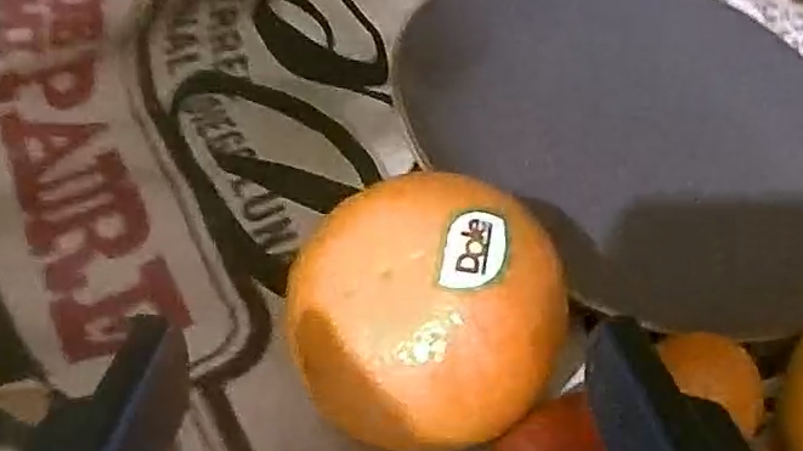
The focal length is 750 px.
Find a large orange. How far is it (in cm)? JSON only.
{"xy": [425, 293], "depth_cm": 15.0}
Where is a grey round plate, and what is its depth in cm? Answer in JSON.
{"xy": [702, 182], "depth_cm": 25.4}
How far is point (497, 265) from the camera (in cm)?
15.2
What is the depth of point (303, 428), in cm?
17.7
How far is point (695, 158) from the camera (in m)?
0.263
